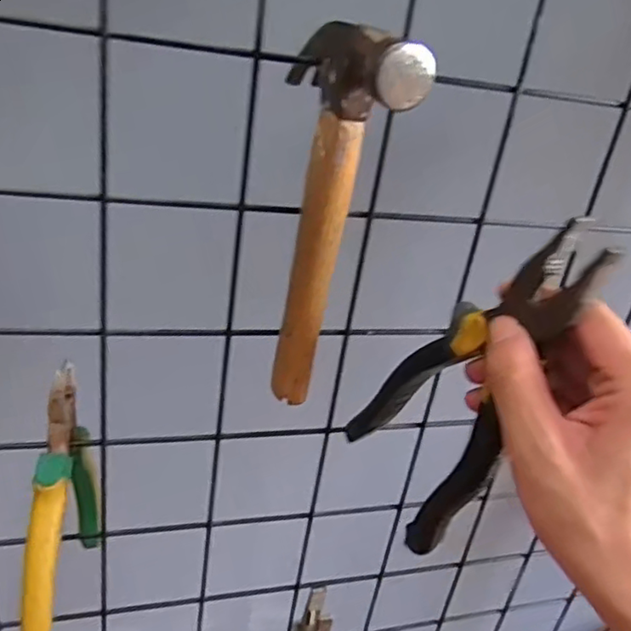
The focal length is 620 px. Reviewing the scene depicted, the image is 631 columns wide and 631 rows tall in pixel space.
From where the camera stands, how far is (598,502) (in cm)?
24.4

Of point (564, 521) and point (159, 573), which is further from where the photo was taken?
point (159, 573)

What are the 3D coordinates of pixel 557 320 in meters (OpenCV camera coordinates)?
(0.104, 0.002, 0.267)

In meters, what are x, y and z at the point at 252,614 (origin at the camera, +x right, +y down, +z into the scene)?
(-0.082, 0.388, 0.801)

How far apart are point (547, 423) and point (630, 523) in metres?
0.05

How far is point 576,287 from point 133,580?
0.55 meters

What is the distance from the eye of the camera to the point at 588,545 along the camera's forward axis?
0.24m

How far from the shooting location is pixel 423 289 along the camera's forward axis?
399 millimetres

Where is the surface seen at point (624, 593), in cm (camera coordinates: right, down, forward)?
(12.1, 10.9, 24.2)

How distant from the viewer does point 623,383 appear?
0.808 ft

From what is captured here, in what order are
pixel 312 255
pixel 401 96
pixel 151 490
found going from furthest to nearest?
pixel 151 490 → pixel 312 255 → pixel 401 96

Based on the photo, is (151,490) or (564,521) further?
(151,490)

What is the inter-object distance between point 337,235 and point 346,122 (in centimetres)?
5.2

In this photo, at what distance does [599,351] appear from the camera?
0.26 metres

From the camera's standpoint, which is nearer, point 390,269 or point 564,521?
point 564,521

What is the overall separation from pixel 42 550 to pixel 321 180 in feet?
0.78

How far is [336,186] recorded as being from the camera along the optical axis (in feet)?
0.93

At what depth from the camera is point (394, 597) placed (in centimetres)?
65.6

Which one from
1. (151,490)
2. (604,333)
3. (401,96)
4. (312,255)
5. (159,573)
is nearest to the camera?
(401,96)

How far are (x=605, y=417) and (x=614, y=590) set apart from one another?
2.65 inches

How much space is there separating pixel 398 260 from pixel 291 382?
120 millimetres

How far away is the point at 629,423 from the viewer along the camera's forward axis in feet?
0.80

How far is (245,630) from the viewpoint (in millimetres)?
797
